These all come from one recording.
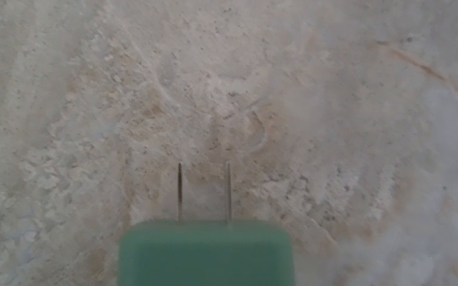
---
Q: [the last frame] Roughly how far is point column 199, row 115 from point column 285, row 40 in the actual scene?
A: 1.4 inches.
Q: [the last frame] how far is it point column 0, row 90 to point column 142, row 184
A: 2.1 inches.
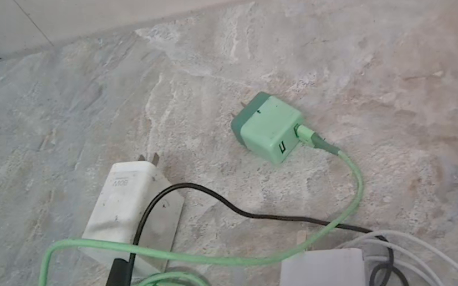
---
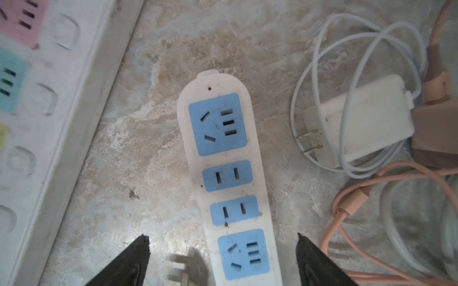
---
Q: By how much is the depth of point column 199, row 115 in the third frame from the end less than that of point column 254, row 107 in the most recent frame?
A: 1.0 inches.
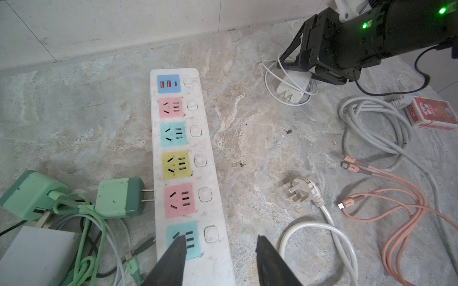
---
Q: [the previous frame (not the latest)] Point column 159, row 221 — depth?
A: 5.7 inches.
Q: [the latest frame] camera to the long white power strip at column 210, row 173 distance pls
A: 8.2 inches.
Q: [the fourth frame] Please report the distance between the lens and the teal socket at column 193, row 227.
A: 7.1 inches.
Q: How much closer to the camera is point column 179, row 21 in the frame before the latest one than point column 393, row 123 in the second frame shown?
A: 5.8 inches.
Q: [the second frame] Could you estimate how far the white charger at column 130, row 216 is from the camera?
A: 10.0 inches.
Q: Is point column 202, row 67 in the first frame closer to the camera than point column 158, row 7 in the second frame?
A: Yes.
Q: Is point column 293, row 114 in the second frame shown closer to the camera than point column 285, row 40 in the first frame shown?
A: No.
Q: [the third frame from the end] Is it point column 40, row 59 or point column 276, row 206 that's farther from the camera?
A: Point column 40, row 59.
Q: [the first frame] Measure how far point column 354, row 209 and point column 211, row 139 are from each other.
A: 1.9 inches.
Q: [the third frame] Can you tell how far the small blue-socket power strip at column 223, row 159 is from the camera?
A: 4.4 inches.
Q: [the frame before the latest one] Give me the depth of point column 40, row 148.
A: 4.2 inches.
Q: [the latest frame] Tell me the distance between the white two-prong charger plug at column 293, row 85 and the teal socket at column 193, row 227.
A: 10.8 inches.
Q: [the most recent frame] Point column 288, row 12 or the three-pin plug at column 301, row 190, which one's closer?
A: The three-pin plug at column 301, row 190.
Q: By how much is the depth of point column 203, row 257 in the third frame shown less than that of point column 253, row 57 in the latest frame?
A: 7.6 inches.
